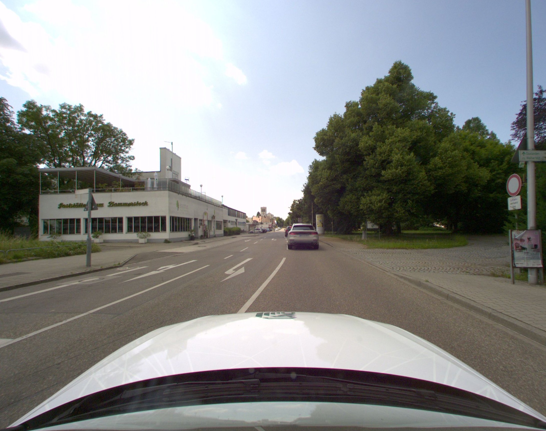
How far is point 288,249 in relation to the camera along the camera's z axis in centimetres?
1537

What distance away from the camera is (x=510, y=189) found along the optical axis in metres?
6.81

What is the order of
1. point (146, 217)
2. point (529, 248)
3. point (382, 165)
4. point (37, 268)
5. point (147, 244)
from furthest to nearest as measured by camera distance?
point (146, 217), point (147, 244), point (382, 165), point (37, 268), point (529, 248)

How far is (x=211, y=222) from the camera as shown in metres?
36.5

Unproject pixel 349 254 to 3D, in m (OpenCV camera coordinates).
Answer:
(4.03, 2.01, 12.72)

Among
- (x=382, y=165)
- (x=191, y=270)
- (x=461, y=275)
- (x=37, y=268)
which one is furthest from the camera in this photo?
(x=382, y=165)

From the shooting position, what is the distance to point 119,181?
2714 cm

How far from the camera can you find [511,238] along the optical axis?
5727 millimetres

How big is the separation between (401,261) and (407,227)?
65332 millimetres

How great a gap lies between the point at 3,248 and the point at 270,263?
539 inches

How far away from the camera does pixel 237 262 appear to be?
992cm

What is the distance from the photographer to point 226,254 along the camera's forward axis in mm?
13843

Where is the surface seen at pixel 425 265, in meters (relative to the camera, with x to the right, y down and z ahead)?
(5.32, 1.74, 8.45)

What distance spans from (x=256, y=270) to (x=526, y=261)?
689 cm

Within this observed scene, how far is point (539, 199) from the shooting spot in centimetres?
613

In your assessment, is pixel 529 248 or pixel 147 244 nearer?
pixel 529 248

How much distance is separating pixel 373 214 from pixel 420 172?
14.6 ft

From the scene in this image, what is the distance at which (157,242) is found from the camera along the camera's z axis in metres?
22.4

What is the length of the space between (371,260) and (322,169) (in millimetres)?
15676

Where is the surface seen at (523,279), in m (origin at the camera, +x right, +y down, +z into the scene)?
(6.30, 1.59, 6.11)

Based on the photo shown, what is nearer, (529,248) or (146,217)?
(529,248)

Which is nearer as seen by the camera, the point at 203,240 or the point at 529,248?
the point at 529,248

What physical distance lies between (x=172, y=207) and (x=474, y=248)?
77.9ft
